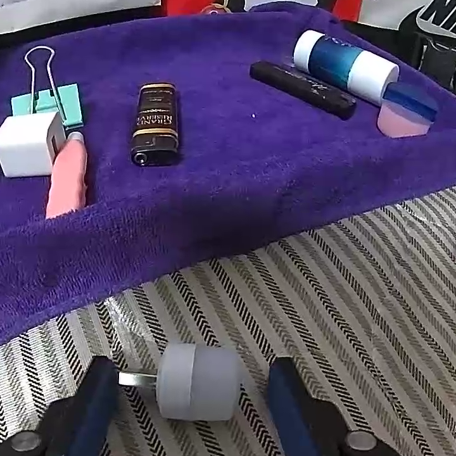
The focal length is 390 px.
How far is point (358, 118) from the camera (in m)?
0.226
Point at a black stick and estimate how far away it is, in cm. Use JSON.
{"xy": [303, 88], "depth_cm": 23.0}
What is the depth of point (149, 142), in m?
0.181
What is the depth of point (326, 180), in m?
0.143
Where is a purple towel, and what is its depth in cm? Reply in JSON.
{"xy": [210, 183], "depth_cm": 12.8}
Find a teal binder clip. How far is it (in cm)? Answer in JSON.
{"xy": [47, 96], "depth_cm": 20.0}
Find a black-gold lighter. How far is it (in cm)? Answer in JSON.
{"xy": [156, 124], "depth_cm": 19.2}
